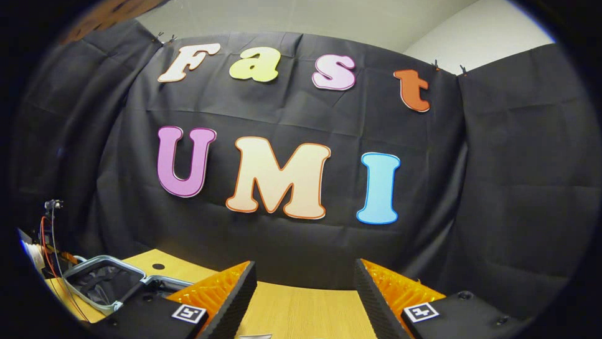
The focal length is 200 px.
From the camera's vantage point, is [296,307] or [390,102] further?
[390,102]

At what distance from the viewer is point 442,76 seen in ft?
2.871

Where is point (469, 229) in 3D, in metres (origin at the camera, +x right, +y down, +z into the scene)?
(0.752, 0.292, 0.619)

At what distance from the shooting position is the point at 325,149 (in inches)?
29.54

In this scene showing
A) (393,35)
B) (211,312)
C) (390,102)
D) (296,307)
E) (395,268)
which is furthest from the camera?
(393,35)

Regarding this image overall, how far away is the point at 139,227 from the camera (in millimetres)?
703

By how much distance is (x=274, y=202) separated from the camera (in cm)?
70.4

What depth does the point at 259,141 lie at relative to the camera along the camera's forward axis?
740 millimetres

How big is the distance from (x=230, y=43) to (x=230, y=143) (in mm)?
731

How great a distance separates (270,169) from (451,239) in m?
0.903

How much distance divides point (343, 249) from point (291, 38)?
1.211 metres

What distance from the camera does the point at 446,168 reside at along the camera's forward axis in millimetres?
749

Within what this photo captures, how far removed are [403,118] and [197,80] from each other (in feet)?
3.292

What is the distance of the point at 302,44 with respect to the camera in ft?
2.933

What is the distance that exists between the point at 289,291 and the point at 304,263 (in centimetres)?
14.5

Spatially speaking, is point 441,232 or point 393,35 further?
point 393,35

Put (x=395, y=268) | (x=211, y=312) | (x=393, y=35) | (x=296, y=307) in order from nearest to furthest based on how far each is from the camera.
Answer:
(x=211, y=312)
(x=296, y=307)
(x=395, y=268)
(x=393, y=35)

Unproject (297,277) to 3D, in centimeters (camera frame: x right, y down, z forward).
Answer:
(-1.7, 47.9, 67.9)

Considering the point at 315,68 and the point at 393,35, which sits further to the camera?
the point at 393,35

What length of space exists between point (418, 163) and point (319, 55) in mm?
771

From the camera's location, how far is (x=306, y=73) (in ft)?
2.750

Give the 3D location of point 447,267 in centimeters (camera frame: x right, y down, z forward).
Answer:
(68.3, 51.2, 63.6)

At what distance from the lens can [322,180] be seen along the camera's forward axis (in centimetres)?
72.9
